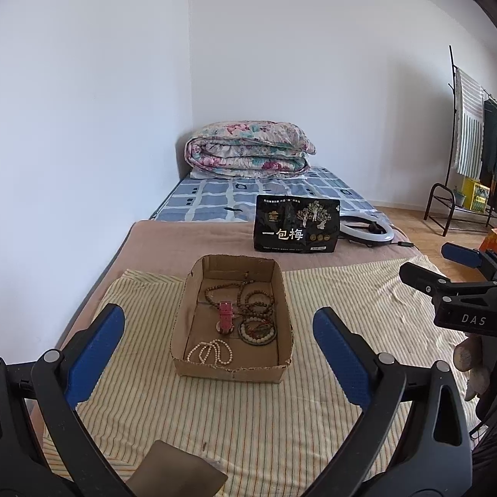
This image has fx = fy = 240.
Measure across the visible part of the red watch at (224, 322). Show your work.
Actual span ≈ 5.6 cm
Opposite edges: (224, 301), (225, 334)
Span in pixels = √((225 - 224)² + (334 - 301)²) = 33 px
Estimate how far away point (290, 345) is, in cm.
30.7
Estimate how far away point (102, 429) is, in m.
0.228
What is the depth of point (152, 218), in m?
0.883
